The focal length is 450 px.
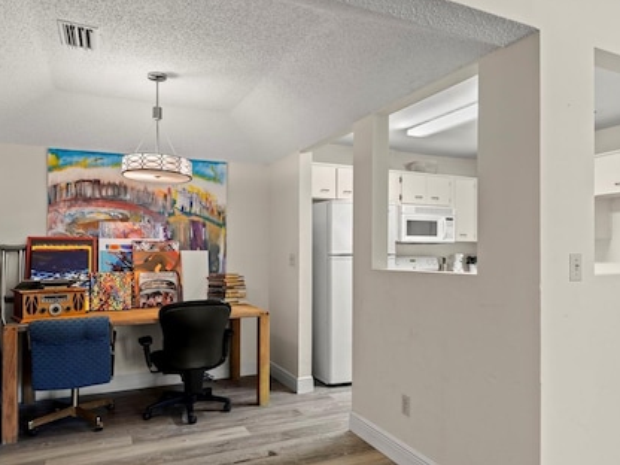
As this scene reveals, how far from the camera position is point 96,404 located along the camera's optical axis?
11.3 feet

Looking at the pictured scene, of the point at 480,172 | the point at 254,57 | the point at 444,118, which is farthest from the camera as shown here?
the point at 444,118

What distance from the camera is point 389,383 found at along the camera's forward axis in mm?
2844

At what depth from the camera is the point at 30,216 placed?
12.8ft

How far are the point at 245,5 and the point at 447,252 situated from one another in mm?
3993

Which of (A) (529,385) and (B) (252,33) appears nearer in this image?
(A) (529,385)

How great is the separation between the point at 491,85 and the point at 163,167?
2011 mm

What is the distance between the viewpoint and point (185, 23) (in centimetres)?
248

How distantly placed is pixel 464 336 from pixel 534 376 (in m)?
0.43

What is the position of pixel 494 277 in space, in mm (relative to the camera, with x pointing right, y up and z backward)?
(857, -216, -2119)

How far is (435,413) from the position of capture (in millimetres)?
2439

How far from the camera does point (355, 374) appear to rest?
3.21 metres

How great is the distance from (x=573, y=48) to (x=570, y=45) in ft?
0.07

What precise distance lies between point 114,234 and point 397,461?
3066 mm

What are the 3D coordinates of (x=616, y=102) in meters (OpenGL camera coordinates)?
(2.49, 1.05, -3.80)

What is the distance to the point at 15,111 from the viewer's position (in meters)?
3.39

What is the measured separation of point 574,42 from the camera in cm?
204

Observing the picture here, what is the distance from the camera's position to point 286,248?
14.5 feet

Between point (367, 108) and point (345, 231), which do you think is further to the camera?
point (345, 231)

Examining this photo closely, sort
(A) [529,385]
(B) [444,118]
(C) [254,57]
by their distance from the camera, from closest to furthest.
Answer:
(A) [529,385] → (C) [254,57] → (B) [444,118]

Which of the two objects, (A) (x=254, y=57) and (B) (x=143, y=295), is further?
(B) (x=143, y=295)

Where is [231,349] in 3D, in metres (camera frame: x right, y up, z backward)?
(-0.80, -1.21, -4.59)

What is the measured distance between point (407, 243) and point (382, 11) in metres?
3.59
